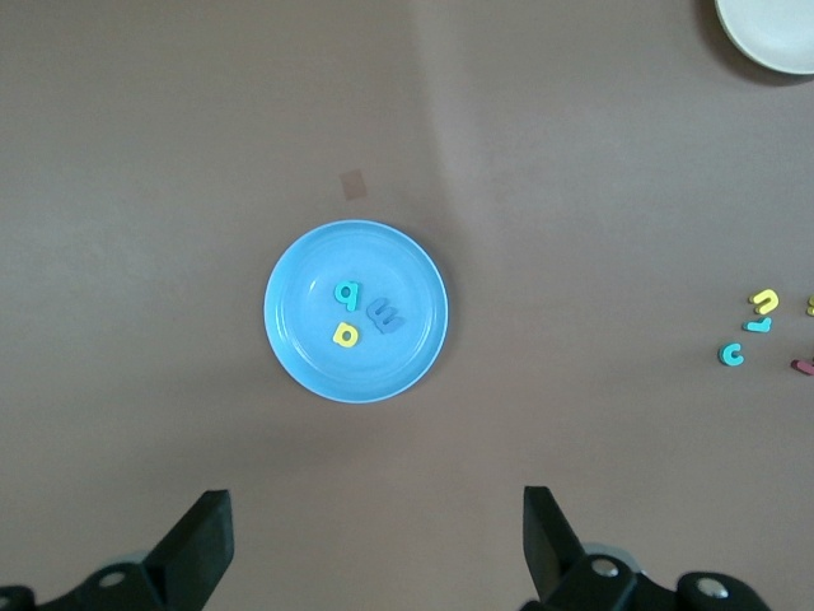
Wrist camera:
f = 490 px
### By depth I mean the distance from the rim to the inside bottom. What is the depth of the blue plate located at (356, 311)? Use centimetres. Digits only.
1.9

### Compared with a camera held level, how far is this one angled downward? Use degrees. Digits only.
84

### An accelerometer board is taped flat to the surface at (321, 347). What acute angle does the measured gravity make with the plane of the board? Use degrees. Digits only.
86

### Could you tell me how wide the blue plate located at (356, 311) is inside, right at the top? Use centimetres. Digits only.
18.6

